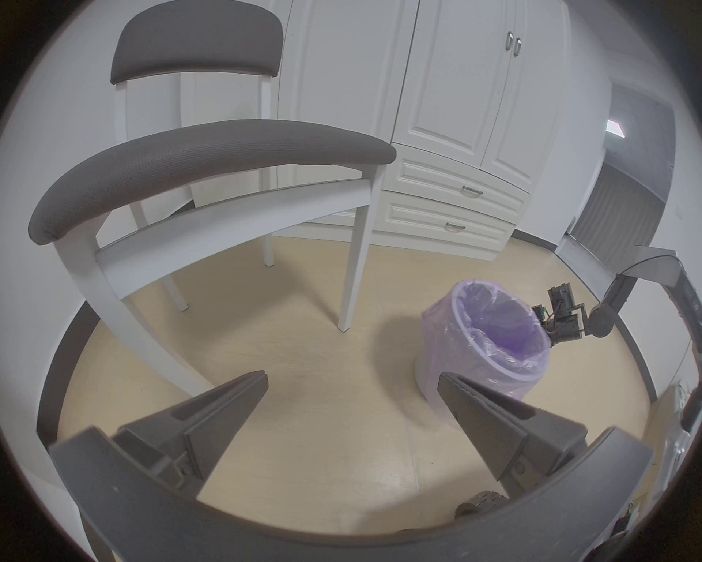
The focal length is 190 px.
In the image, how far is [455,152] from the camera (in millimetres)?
583

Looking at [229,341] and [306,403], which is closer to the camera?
[306,403]

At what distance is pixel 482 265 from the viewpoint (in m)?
0.923

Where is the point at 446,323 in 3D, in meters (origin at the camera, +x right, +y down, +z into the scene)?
(0.156, 0.067, 0.282)

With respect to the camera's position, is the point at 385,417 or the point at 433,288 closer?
the point at 385,417

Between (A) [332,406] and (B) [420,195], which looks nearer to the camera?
(A) [332,406]

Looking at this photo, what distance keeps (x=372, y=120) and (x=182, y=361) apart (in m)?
0.782

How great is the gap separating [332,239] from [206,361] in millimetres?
669

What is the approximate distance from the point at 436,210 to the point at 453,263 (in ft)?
0.941

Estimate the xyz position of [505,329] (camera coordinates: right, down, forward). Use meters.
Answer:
(0.327, 0.101, 0.322)

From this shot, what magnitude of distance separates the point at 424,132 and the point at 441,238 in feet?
1.586

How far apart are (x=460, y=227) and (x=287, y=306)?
83.0 centimetres

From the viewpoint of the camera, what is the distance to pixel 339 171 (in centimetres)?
64.0

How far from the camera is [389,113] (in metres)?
0.501

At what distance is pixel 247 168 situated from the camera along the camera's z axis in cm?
10.5

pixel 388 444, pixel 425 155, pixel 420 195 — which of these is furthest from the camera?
pixel 420 195

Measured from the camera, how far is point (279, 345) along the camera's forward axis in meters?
0.447

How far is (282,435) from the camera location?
0.980ft

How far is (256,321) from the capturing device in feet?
1.585

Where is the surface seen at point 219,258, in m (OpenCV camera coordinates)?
(-0.513, -0.090, 0.653)

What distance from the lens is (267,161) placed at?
0.368 feet

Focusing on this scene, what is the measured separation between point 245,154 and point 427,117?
2.374ft

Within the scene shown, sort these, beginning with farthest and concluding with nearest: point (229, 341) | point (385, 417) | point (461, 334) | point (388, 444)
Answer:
point (229, 341), point (385, 417), point (388, 444), point (461, 334)
